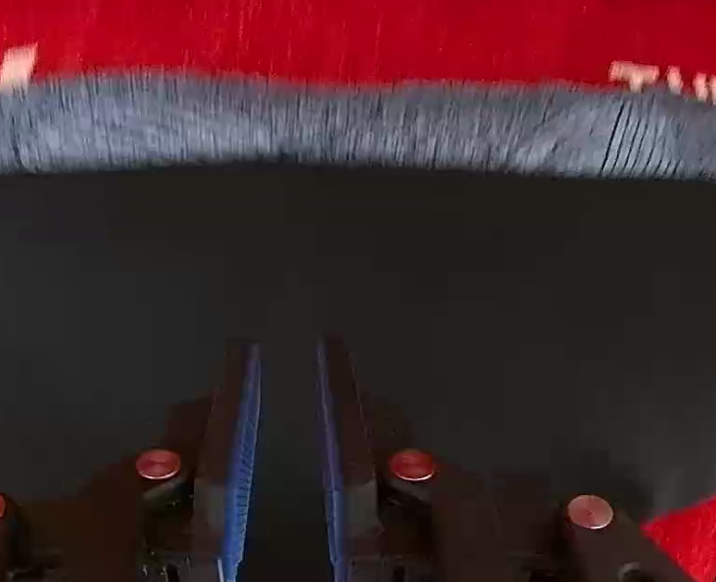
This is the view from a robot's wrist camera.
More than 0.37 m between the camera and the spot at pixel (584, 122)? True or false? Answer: False
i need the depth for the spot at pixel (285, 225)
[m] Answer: Approximately 0.193 m.
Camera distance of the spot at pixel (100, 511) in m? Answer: I'd say 0.070 m.
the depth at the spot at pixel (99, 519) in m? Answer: About 0.068 m from the camera.
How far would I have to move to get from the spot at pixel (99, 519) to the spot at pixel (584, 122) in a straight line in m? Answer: Estimated: 0.209 m.
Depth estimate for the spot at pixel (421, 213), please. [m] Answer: That's 0.200 m.
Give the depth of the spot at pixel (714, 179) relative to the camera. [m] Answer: Its depth is about 0.216 m.
